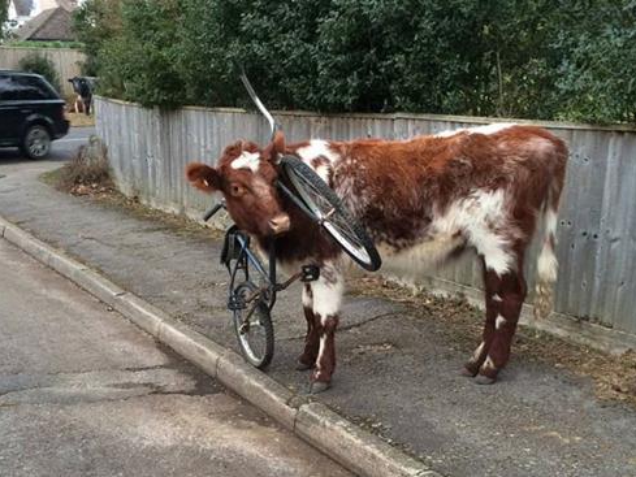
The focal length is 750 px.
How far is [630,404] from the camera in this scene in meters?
4.55

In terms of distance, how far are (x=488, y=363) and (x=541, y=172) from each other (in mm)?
1268

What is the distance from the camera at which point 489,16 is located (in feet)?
20.8

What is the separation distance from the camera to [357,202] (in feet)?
15.4

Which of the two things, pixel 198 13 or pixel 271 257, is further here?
pixel 198 13

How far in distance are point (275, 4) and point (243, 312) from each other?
11.7 feet

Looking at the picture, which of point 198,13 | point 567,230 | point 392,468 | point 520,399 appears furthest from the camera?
point 198,13

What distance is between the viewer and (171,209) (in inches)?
426

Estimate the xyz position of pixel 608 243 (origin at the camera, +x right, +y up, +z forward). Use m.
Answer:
(2.02, -0.04, 5.28)

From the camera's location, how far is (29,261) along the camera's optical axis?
869 cm

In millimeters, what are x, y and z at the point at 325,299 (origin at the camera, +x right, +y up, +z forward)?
(49, -383, 4720)

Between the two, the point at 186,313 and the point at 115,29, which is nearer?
the point at 186,313

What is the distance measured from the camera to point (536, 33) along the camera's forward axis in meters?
6.52

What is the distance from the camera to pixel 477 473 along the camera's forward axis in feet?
12.5

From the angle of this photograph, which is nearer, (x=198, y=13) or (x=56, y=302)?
(x=56, y=302)

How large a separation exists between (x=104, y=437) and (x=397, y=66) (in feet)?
13.1

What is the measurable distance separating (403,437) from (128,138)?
8.88m

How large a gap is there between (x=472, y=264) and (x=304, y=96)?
257 centimetres

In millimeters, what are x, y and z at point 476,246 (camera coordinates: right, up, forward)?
(996, -49, 4753)

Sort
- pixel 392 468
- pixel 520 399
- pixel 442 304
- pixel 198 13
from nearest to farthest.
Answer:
pixel 392 468, pixel 520 399, pixel 442 304, pixel 198 13

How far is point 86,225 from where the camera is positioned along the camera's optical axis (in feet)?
33.0

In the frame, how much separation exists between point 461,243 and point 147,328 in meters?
2.97

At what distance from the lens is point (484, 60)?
6.77m
